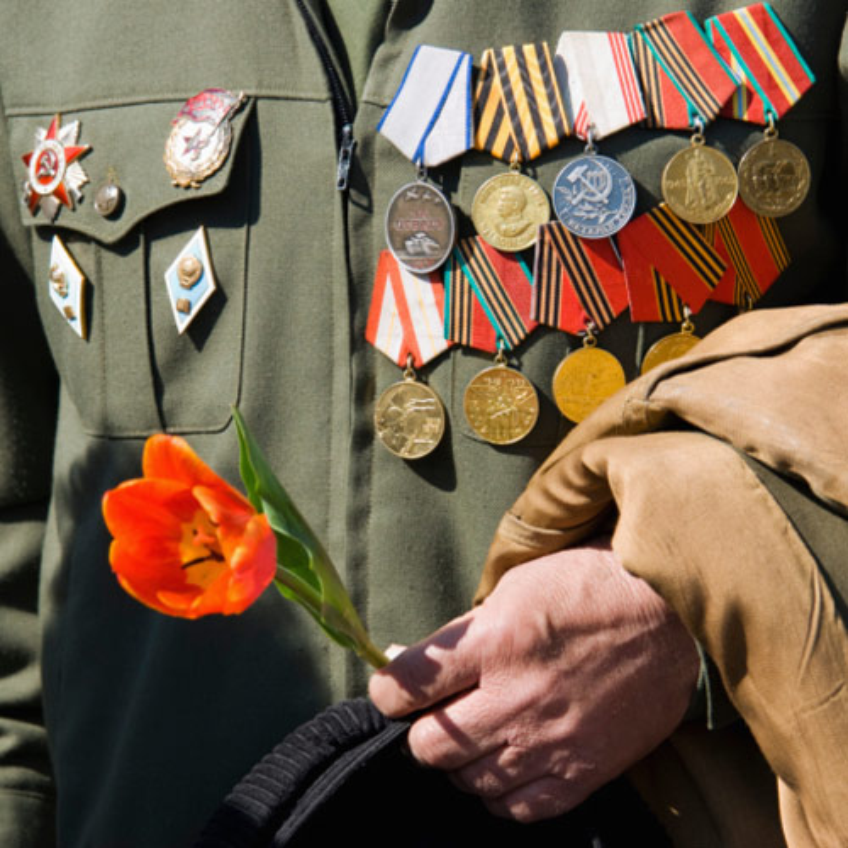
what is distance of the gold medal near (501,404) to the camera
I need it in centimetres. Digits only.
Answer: 73.6
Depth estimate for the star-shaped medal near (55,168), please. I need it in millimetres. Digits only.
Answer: 820
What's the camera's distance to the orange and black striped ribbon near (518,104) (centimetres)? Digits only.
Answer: 73.3
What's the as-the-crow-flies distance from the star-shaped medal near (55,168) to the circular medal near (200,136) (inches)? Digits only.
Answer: 3.3
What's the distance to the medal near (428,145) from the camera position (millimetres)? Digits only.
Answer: 741
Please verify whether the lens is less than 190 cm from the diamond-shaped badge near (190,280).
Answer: yes
